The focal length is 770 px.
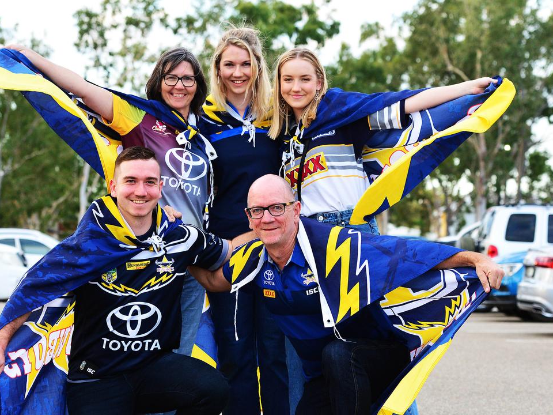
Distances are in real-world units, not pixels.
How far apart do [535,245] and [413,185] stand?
10109 millimetres

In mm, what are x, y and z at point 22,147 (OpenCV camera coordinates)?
(-12975, -3049, 38796)

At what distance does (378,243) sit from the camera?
3994 mm

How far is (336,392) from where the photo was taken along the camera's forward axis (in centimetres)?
388

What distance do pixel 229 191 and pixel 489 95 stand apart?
1.62 m

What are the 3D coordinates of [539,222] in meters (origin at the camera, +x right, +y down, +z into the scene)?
(4.78, 0.28, 14.04)

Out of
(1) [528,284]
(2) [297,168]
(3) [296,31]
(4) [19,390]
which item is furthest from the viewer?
(3) [296,31]

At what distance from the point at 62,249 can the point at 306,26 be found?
75.9ft

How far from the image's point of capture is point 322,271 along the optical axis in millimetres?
3978

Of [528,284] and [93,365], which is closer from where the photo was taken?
[93,365]

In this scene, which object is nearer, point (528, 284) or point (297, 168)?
point (297, 168)

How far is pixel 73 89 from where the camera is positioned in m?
4.44

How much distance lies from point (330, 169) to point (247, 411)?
147cm

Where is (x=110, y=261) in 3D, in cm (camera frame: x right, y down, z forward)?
(-85, 28, 389)

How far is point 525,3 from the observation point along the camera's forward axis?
3238 cm

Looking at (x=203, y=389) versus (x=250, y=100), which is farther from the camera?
(x=250, y=100)

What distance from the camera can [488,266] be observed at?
389 centimetres

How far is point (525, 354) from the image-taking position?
30.2 feet

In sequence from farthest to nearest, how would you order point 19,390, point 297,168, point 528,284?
point 528,284 > point 297,168 > point 19,390

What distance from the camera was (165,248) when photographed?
4052 millimetres

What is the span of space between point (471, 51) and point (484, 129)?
30.1 metres

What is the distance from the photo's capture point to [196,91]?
4.72 metres

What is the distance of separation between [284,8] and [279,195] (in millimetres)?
22670
